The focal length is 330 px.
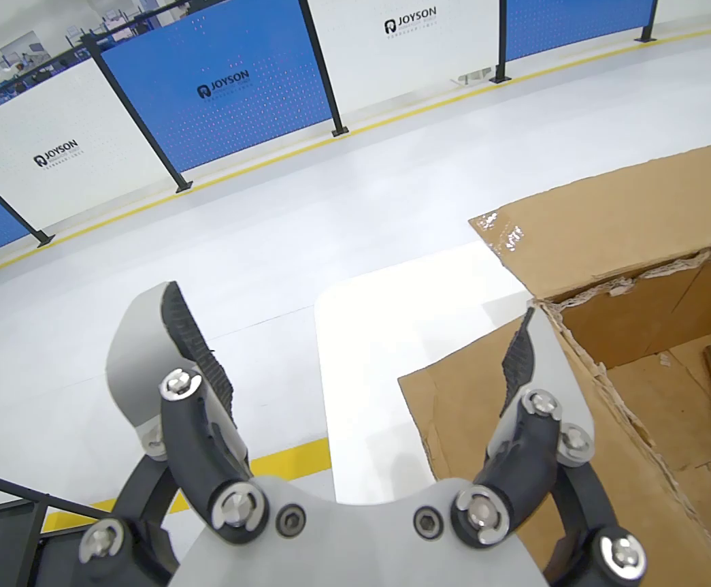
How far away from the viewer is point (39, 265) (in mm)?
2455

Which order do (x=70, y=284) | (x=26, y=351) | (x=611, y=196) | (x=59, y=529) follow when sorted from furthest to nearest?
(x=70, y=284)
(x=26, y=351)
(x=59, y=529)
(x=611, y=196)

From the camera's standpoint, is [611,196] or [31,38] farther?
[31,38]

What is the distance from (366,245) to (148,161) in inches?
83.31

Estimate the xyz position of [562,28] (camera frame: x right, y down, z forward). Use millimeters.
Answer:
(1701, -2182, 2527)

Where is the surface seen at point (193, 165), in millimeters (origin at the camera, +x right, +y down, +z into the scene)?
(-1339, -1054, 2654)

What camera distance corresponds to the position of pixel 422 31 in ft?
7.674

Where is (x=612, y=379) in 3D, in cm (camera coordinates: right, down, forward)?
(26.9, 9.0, 33.0)

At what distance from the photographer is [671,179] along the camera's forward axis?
0.899 ft

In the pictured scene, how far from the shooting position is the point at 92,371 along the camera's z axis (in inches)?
59.84

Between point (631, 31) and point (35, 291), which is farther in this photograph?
point (631, 31)

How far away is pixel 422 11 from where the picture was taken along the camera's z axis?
88.73 inches

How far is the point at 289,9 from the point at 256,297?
1992mm

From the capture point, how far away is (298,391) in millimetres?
1211

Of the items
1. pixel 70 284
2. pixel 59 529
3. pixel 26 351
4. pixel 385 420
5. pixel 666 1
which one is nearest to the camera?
pixel 385 420

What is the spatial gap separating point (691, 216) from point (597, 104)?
258.1 centimetres

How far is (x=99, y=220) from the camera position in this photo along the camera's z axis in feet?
9.006

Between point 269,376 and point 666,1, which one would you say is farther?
point 666,1

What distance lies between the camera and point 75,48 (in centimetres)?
201.0

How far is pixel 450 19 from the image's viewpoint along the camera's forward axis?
2.322 meters

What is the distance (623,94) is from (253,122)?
2.668m

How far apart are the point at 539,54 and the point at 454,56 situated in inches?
32.54

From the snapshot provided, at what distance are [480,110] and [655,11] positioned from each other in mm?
2058
